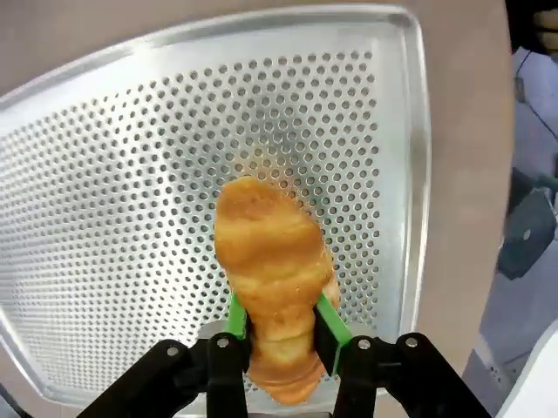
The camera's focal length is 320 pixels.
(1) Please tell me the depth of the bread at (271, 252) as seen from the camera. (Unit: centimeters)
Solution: Approximately 11.7 cm.
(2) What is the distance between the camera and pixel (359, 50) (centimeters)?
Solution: Maybe 15.7 cm.
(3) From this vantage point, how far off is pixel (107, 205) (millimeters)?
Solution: I'd estimate 184 mm.
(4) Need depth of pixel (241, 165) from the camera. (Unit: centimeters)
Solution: I'd estimate 18.1 cm.
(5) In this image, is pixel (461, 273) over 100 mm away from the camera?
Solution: yes
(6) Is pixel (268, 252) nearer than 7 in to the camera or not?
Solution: yes
